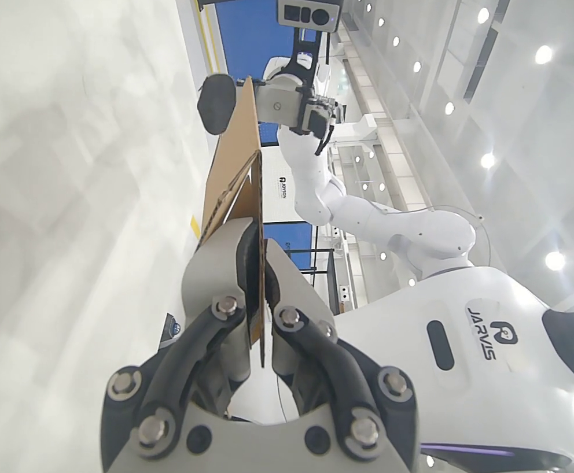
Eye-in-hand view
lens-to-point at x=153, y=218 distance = 376 millimetres
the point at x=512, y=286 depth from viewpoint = 445 millimetres
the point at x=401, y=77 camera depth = 5953 millimetres
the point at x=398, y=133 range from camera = 6104 millimetres
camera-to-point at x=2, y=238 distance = 154 millimetres
